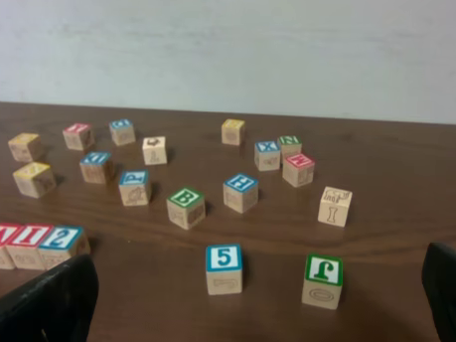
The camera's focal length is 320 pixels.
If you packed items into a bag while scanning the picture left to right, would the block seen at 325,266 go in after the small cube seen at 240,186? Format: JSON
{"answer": "yes"}

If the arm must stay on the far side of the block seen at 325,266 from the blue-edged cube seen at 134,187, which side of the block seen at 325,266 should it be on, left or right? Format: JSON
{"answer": "right"}

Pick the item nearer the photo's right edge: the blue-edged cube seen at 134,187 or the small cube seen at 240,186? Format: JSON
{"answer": "the small cube"}

